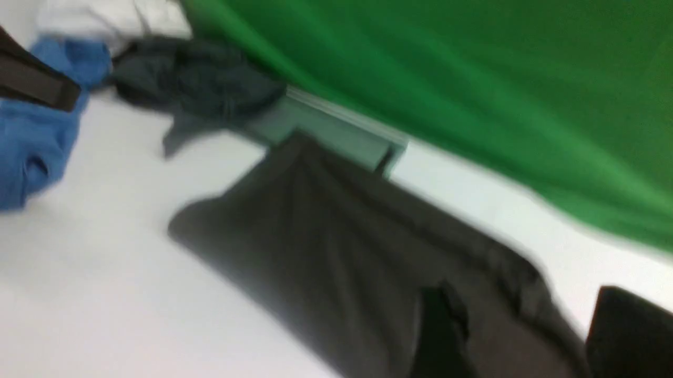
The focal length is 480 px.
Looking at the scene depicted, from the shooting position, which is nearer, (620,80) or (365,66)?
(620,80)

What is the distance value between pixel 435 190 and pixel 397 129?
4.29 inches

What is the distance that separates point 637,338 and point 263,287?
1.533 ft

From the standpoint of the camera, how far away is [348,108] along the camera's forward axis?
2.230 feet

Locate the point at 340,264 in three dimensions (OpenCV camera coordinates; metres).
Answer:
(0.008, 0.080, 0.553)

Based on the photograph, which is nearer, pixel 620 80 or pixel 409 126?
pixel 620 80

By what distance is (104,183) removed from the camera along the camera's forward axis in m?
0.615

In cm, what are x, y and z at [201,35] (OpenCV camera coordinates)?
(-20.3, -24.5, 73.5)

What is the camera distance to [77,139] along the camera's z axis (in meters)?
0.651

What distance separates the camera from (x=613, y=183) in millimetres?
571

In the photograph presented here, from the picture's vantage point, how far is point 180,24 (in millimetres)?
729

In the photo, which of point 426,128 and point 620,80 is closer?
point 620,80

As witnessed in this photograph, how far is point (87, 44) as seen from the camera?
2.291ft

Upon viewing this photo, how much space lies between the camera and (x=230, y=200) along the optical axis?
23.43 inches

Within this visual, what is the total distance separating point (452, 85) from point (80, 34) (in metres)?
0.536

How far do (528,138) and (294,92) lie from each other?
321 millimetres

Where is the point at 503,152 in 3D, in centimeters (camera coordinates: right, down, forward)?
(22.0, -5.6, 62.2)

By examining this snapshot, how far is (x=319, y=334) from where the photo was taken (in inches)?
20.23

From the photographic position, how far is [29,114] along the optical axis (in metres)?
0.633

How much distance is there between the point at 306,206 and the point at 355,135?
0.423ft

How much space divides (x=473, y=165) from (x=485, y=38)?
0.569 ft
